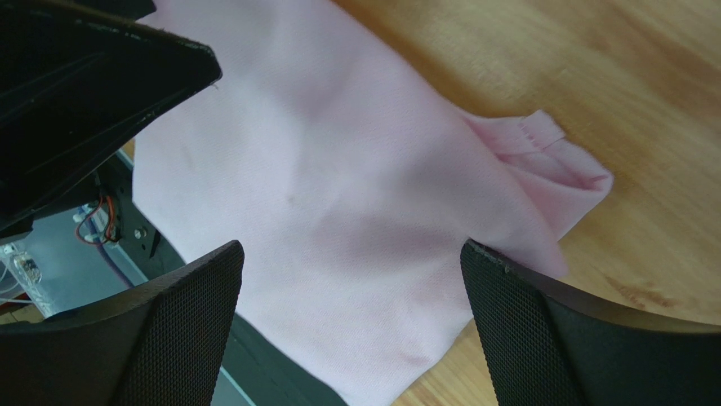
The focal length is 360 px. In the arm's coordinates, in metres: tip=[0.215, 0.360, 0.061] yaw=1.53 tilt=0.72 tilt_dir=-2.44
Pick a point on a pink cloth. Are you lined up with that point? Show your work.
Pink cloth: at (316, 161)
Going straight down, the gripper lands at: (376, 226)
Offset right in the image: about -0.033 m
Offset up in the image: about 0.026 m
Image right, in the arm's axes = (cos(yaw), sin(yaw)) = (cos(1.53), sin(1.53)) = (0.041, 0.999)
Image up, in the arm's axes = (-sin(yaw), cos(yaw)) = (-0.999, 0.041)
Move = offset right * image right + offset up * image up = -0.033 * (0.041, 0.999) + 0.026 * (-0.999, 0.041) = (-0.027, -0.032) m
Goal = tip + move = (0.215, 0.360) + (-0.027, -0.032) = (0.188, 0.328) m
Length of the move = sqrt((-0.027)^2 + (-0.032)^2) = 0.042 m
Lined up (within 0.02 m)? 0.042 >= 0.02, so no
